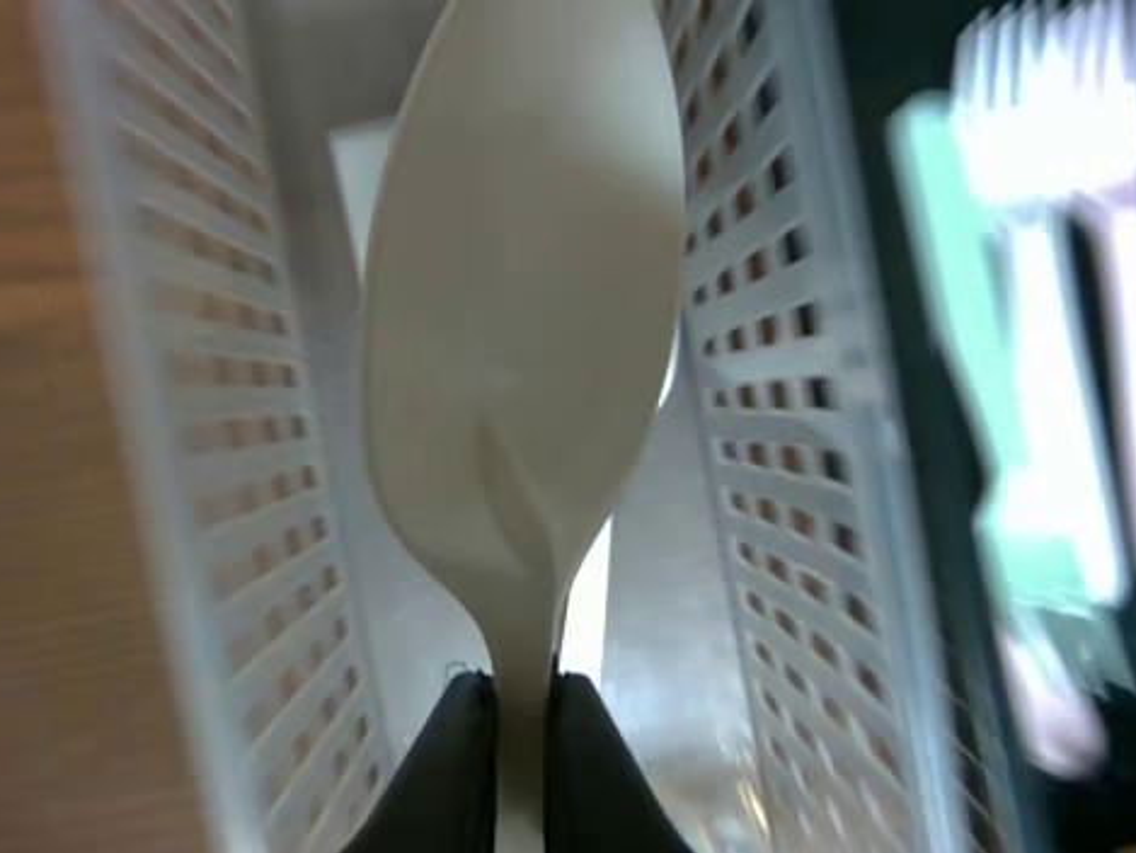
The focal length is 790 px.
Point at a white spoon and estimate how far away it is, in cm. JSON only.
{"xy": [521, 279], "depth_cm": 7.9}
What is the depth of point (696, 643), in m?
0.222
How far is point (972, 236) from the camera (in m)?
0.208
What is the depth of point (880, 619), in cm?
13.8
